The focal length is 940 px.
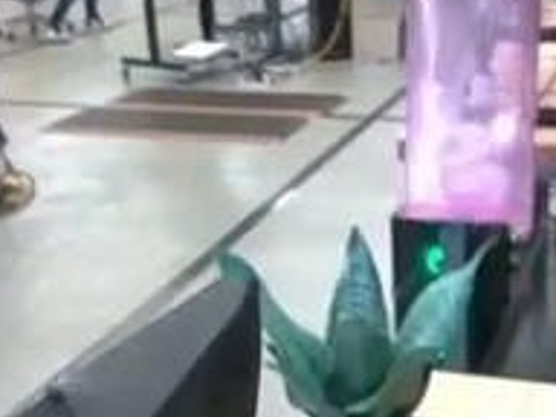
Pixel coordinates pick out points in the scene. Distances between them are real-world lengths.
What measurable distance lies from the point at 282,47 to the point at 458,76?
6.213 m

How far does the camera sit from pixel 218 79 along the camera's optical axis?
6.119 meters

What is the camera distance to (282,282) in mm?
3204

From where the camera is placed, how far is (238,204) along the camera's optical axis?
3970 millimetres

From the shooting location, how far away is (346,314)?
2.048 feet

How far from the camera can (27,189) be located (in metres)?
4.214

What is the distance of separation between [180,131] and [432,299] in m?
4.479

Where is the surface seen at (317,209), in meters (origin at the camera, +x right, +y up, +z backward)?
(0.168, -0.004, -3.820)

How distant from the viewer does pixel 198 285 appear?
325.1cm

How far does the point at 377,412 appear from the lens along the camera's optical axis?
624 mm

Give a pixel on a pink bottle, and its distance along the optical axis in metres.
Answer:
(470, 41), 0.142 metres

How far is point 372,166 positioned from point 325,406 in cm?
369.4

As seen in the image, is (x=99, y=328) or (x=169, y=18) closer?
(x=99, y=328)

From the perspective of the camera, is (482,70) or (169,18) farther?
(169,18)

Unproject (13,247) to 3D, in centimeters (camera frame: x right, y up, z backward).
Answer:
(-99.0, -14.4, -370.9)

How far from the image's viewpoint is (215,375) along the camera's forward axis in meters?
0.085

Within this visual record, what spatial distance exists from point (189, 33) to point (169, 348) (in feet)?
21.733
